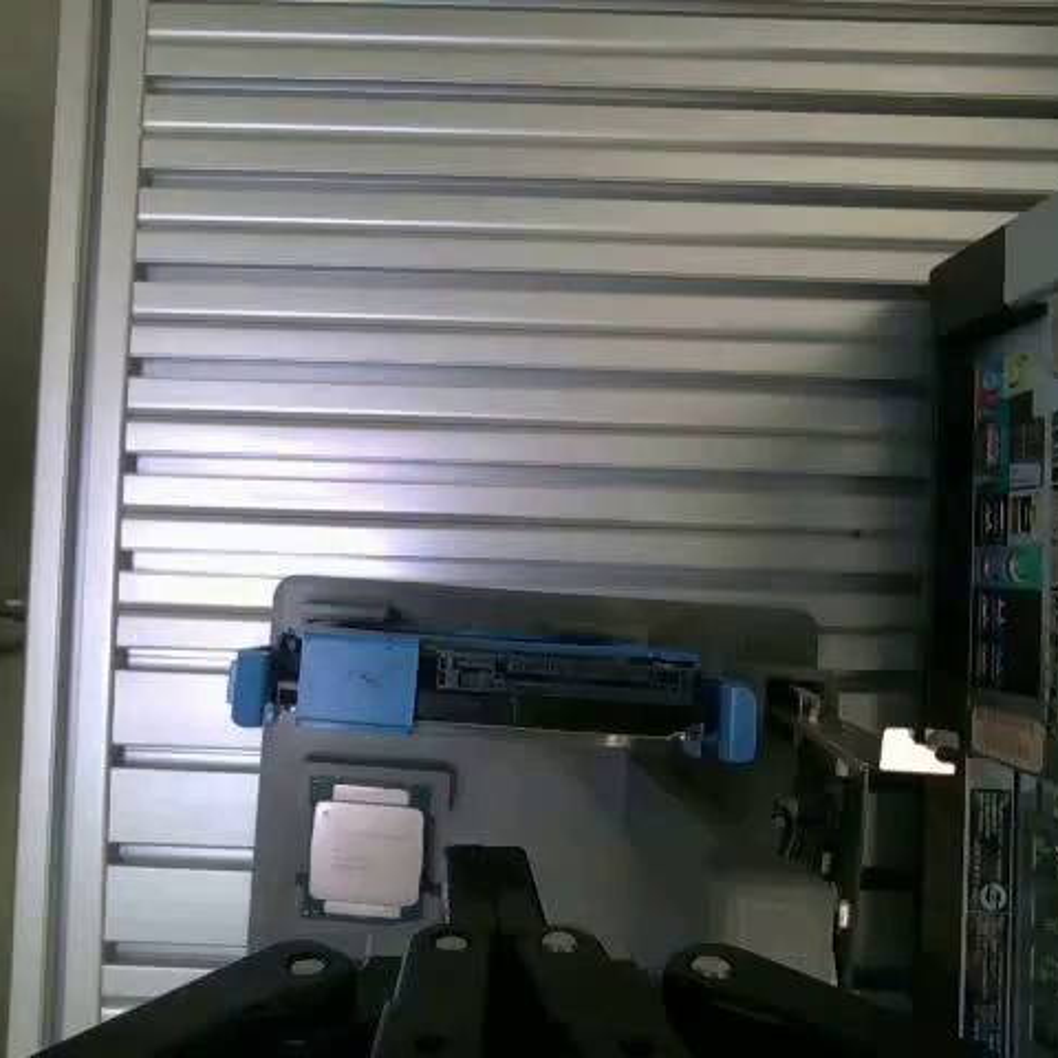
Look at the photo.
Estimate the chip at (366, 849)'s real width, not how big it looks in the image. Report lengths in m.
Roughly 0.044 m
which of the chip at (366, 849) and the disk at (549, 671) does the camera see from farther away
The chip
